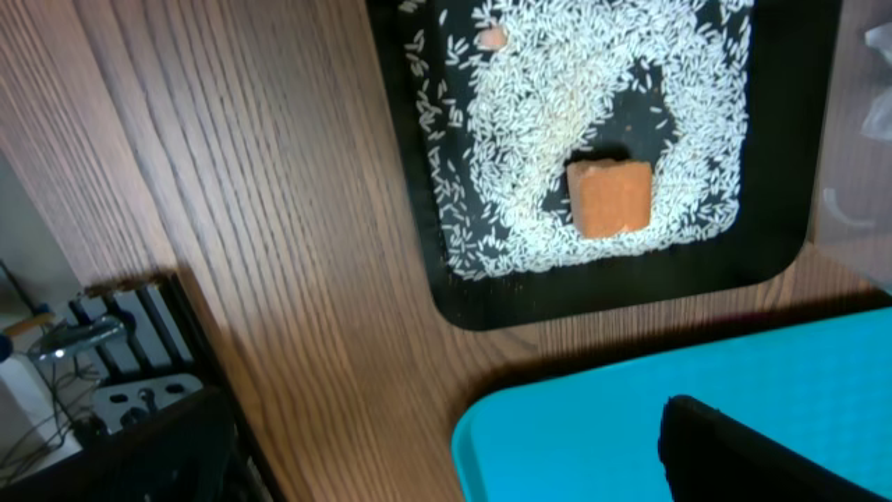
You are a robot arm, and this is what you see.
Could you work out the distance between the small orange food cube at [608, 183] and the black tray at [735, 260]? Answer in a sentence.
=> Measured point to point, the small orange food cube at [608, 183] and the black tray at [735, 260] are 10.5 centimetres apart.
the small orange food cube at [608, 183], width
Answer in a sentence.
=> To fit around the small orange food cube at [608, 183], the fingers should spread 3.9 centimetres.
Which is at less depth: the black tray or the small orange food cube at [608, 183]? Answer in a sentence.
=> Between the small orange food cube at [608, 183] and the black tray, the nearer to the camera turns out to be the small orange food cube.
